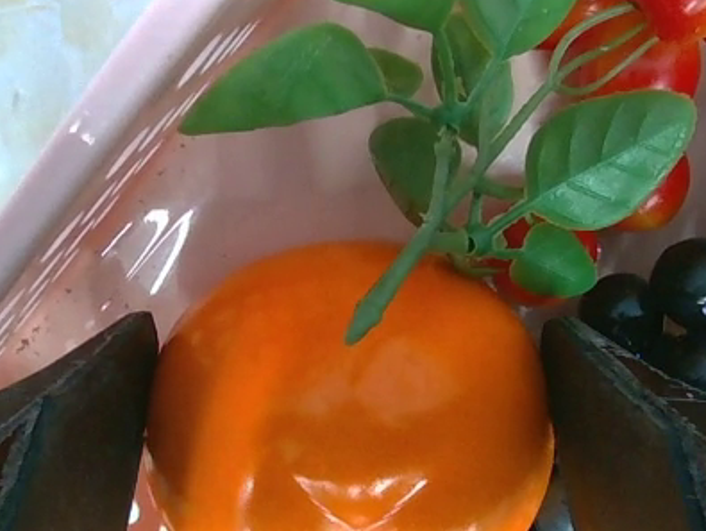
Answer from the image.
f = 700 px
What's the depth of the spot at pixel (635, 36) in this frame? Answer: 11.8cm.
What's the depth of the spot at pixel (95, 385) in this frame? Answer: 10.4cm.
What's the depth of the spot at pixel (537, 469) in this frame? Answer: 11.7cm.
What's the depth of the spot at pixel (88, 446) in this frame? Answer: 9.7cm.
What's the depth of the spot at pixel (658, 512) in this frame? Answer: 8.2cm.
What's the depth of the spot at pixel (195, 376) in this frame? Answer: 11.5cm.
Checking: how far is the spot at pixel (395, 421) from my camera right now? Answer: Estimated at 10.6cm.
